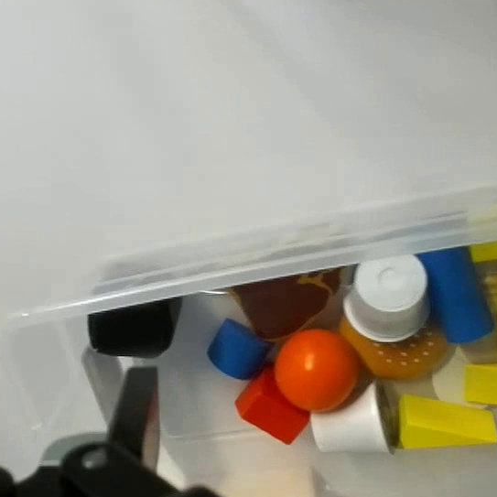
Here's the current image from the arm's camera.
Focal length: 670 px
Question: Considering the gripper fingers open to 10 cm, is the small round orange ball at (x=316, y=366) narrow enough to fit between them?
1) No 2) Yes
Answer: 2) Yes

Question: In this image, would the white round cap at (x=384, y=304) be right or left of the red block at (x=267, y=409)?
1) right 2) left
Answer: 1) right

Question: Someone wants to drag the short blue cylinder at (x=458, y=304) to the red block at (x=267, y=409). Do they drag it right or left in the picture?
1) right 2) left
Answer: 2) left

